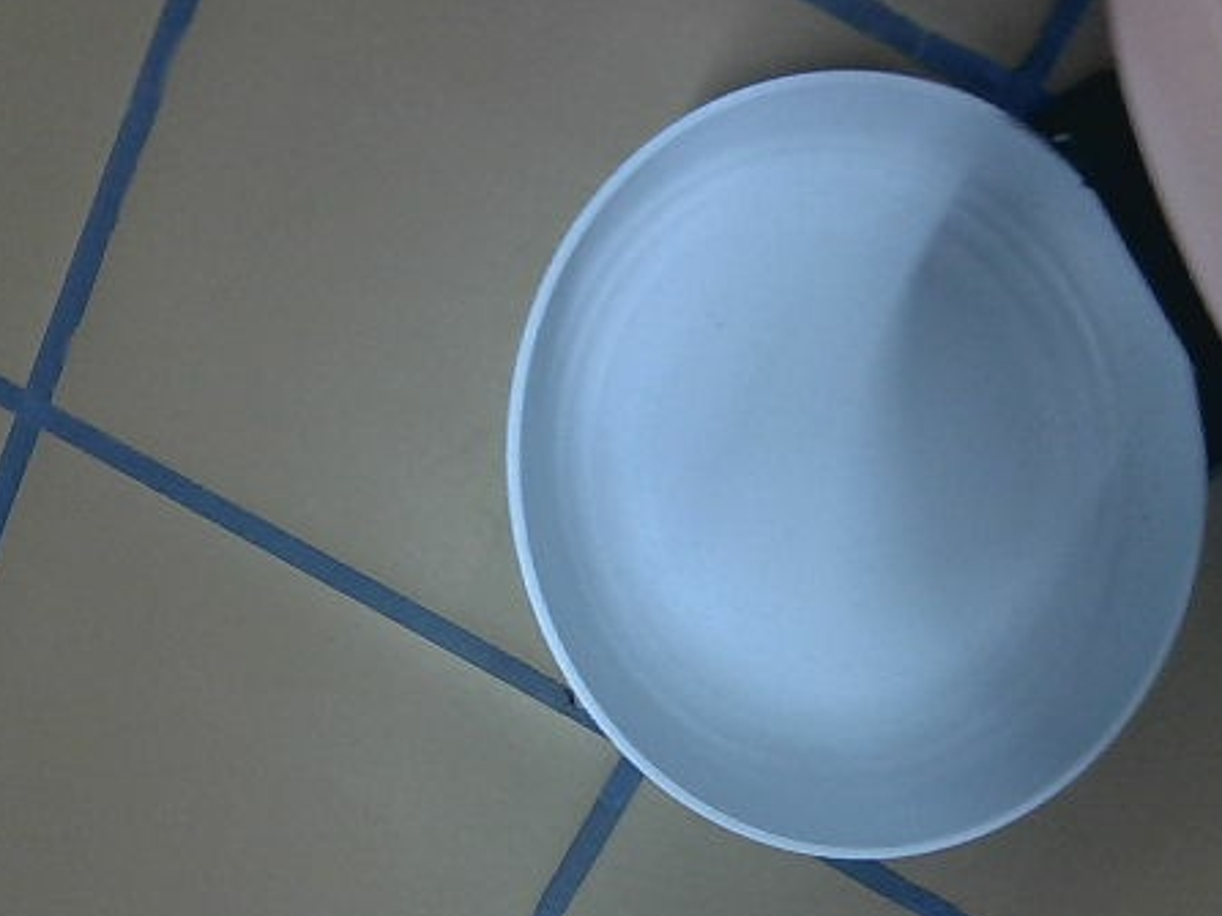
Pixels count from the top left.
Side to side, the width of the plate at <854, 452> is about 183 mm.
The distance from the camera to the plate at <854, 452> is 371 mm.
